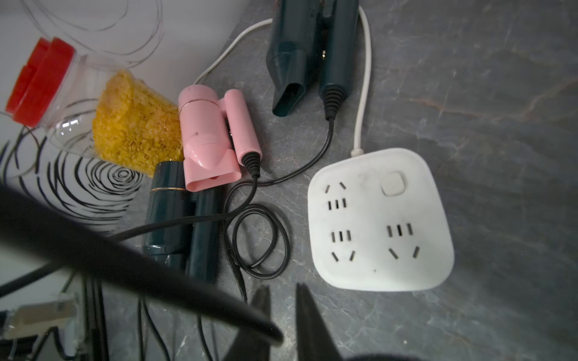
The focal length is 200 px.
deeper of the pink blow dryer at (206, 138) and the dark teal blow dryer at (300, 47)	The pink blow dryer.
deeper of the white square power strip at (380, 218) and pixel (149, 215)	Pixel (149, 215).
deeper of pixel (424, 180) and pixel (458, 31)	Pixel (458, 31).
